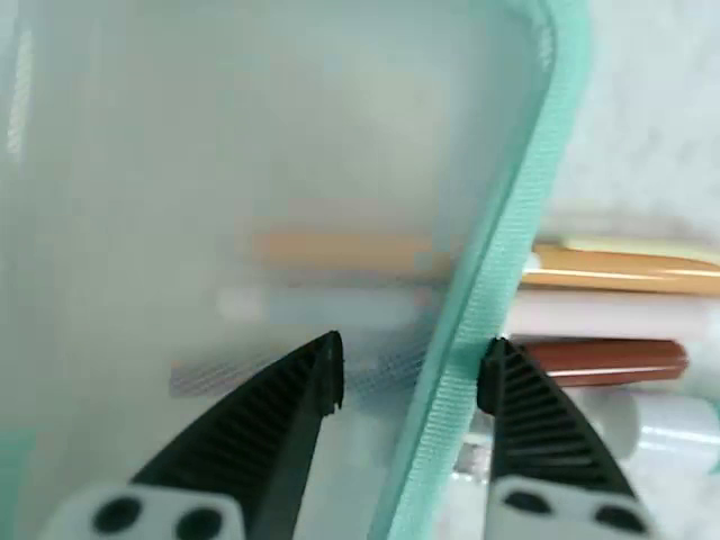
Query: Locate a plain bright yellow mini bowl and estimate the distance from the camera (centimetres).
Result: I can't spot any plain bright yellow mini bowl.
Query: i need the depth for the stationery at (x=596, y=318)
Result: About 14.8 centimeters
